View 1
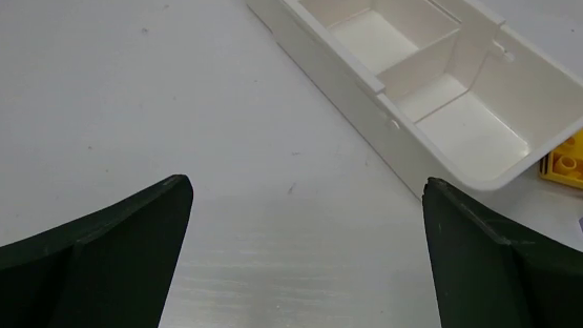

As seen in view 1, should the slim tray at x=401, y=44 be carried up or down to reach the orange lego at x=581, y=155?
down
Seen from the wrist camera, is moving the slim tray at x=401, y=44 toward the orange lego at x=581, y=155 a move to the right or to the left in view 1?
right
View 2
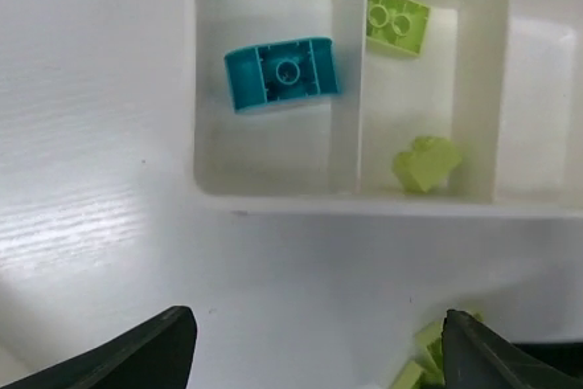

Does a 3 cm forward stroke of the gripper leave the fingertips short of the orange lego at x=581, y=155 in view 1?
yes
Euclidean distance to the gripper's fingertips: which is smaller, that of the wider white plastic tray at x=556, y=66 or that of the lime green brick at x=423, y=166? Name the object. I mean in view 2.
the lime green brick
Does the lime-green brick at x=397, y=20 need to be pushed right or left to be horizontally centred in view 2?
left
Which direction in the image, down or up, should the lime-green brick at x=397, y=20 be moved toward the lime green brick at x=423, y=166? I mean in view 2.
down
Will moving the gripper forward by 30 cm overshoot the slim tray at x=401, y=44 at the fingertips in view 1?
yes
